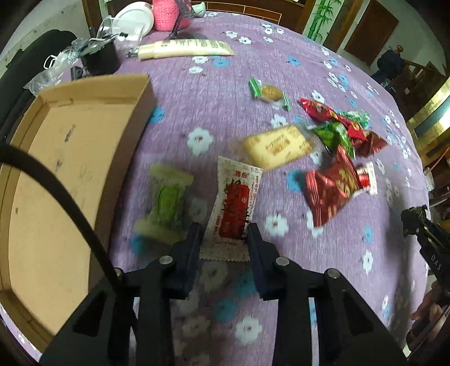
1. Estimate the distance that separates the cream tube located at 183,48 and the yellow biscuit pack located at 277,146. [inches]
Best guess: 7.7 in.
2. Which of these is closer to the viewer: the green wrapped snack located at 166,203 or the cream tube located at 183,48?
It looks like the green wrapped snack is nearer.
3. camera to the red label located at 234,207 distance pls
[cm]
Somewhere near 11.7 cm.
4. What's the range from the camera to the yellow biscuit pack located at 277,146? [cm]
The camera is 14.8 cm from the yellow biscuit pack located at 277,146.
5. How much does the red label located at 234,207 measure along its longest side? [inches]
I'd guess 1.6 in.
